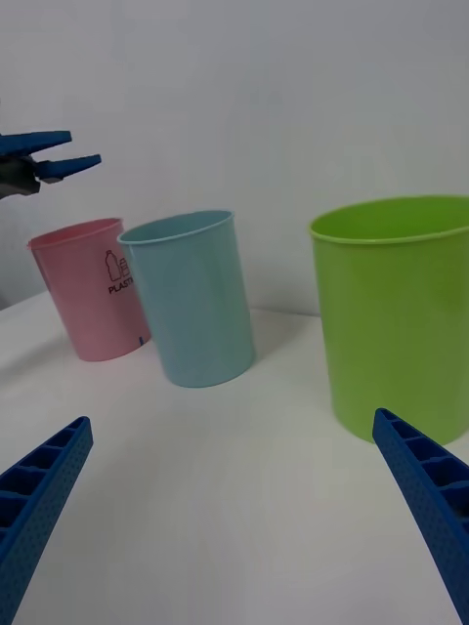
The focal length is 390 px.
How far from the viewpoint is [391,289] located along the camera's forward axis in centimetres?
29.4

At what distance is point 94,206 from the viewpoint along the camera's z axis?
0.862m

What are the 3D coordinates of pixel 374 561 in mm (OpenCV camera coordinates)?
(110, 187, 288)

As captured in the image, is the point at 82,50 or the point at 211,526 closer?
the point at 211,526

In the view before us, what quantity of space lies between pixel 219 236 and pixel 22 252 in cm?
96.8

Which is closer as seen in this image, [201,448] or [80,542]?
[80,542]

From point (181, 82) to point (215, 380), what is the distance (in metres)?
0.447

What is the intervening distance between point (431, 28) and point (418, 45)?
0.051 ft

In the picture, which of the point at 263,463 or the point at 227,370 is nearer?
the point at 263,463

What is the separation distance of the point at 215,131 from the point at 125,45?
20.6cm

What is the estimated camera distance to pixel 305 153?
52.3 cm

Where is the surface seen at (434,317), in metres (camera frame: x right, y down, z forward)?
(0.159, 0.002, 0.298)

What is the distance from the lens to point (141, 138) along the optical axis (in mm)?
677

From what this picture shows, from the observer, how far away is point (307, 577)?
0.954 ft

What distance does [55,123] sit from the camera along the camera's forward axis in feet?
2.602

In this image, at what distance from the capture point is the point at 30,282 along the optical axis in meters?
1.239

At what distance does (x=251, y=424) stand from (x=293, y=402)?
0.059 metres

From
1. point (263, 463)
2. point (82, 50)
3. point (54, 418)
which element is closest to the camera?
point (263, 463)

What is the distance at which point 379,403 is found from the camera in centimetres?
35.5

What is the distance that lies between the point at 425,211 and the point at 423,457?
1.039 feet

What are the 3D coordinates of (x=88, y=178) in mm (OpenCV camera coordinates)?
(-307, -297, 826)

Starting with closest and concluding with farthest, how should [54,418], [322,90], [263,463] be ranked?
[263,463] < [322,90] < [54,418]

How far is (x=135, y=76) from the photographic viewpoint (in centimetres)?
62.1
